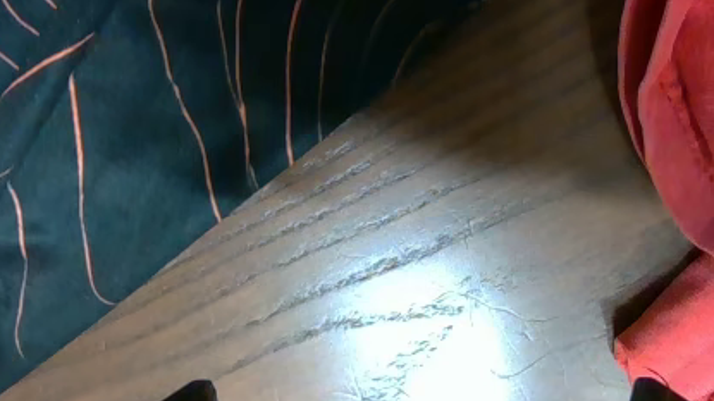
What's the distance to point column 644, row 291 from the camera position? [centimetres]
Somewhere near 13.6 centimetres.
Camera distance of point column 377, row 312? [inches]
It's about 5.9 inches away.
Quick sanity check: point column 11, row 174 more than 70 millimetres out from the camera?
Yes
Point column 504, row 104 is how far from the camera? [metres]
Roughly 0.130 metres from the viewpoint.
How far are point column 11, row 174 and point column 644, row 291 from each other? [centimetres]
Close to 15.8 centimetres.
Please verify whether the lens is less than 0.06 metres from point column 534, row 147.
No
